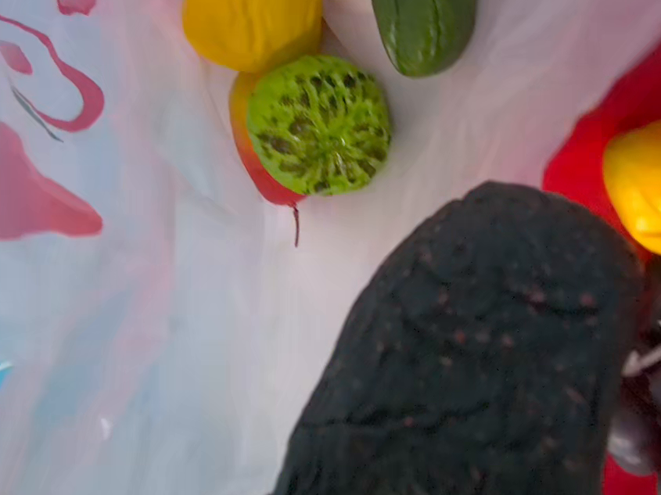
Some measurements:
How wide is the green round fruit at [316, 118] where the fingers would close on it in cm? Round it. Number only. 7
